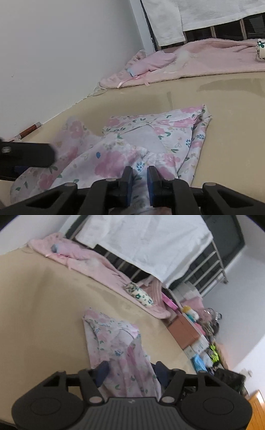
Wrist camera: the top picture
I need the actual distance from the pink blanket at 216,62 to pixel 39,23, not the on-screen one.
approximately 55.9 cm

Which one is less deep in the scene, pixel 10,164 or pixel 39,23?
pixel 10,164

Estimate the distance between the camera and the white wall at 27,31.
approximately 47.5 cm

